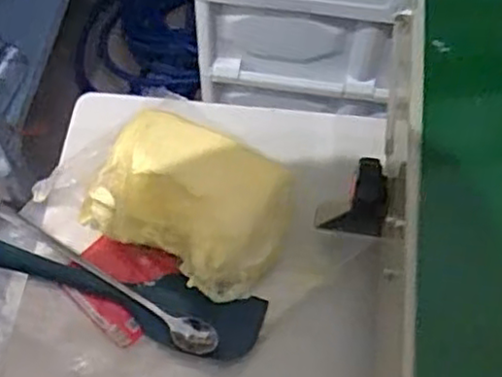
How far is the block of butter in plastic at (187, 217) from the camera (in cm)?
48.9
